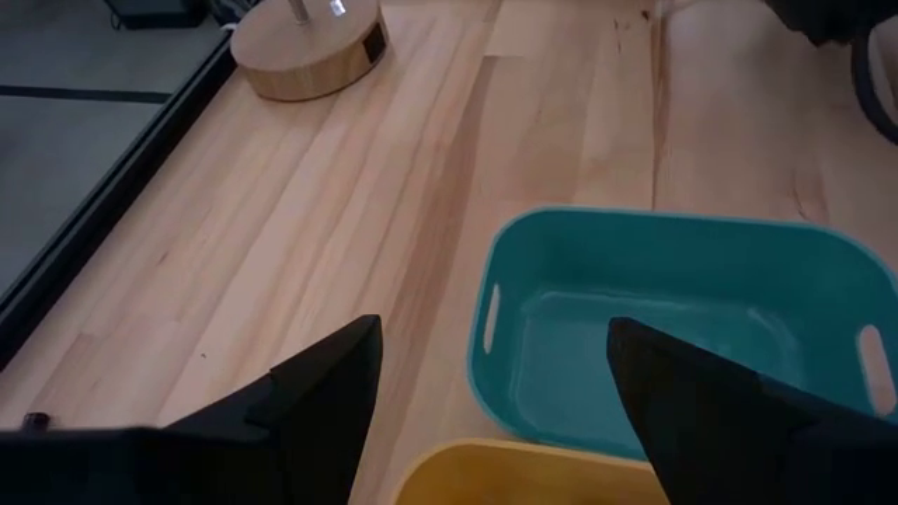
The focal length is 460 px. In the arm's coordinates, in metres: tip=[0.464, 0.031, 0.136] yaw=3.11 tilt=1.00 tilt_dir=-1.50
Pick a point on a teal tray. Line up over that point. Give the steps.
Teal tray: at (768, 292)
Going straight down, the gripper lands at: (509, 424)
Offset right in the image ~ 0.125 m
Offset up in the image ~ 0.065 m
Image right, in the arm's axes = (cos(yaw), sin(yaw)) = (cos(3.11), sin(3.11)) = (-1.000, 0.032)
Image up, in the arm's axes = (-sin(yaw), cos(yaw)) = (-0.032, -1.000)
Move = offset right * image right + offset up * image up = 0.125 * (-1.000, 0.032) + 0.065 * (-0.032, -1.000) = (-0.127, -0.061) m
Target = tip + move = (0.464, 0.031) + (-0.127, -0.061) = (0.337, -0.030) m
Distance to move = sqrt((-0.127)**2 + (-0.061)**2) = 0.141 m
Lined up to begin with (within 0.02 m)? 0.141 >= 0.02, so no
